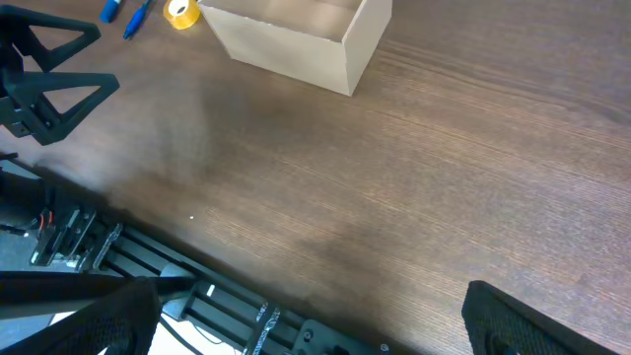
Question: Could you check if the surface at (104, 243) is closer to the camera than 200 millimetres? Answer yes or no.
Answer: no

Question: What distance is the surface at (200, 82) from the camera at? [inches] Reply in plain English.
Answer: Relative to the camera, the surface at (200, 82) sits at a depth of 18.6 inches.

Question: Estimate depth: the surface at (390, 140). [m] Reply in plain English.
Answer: The distance from the camera to the surface at (390, 140) is 0.385 metres.

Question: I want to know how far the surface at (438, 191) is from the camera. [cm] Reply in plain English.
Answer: The depth of the surface at (438, 191) is 35.6 centimetres.

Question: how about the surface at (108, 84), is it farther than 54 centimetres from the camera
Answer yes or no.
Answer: no

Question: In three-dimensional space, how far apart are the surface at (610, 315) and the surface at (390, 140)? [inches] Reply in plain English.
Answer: A string stretched from the surface at (610, 315) to the surface at (390, 140) would measure 10.4 inches.

